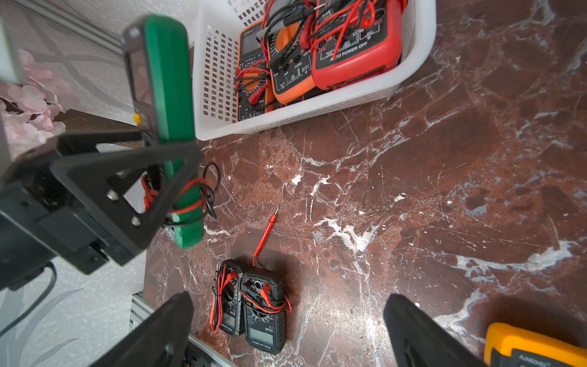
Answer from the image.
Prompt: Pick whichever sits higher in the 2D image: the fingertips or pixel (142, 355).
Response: The fingertips

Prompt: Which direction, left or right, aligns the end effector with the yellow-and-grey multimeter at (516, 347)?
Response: Right

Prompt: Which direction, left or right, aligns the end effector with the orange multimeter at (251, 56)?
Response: Left

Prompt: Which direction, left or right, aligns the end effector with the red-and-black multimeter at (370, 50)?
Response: Right

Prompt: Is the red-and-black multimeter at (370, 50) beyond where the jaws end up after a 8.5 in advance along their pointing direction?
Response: No

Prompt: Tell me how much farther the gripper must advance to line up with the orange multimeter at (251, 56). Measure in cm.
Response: ~36.6 cm

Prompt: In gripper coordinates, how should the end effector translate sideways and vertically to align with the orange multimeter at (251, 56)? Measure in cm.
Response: Left 6.6 cm, then up 11.4 cm

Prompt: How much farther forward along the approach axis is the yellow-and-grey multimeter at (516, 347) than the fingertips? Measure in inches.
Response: ~1.5 in

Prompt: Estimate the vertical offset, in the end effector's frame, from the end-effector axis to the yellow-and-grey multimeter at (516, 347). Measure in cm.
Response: Down 10.4 cm

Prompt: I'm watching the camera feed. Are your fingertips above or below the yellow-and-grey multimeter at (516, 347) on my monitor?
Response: Above

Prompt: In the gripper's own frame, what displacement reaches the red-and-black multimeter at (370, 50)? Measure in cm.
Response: Right 7.4 cm, then up 10.6 cm, then forward 15.6 cm

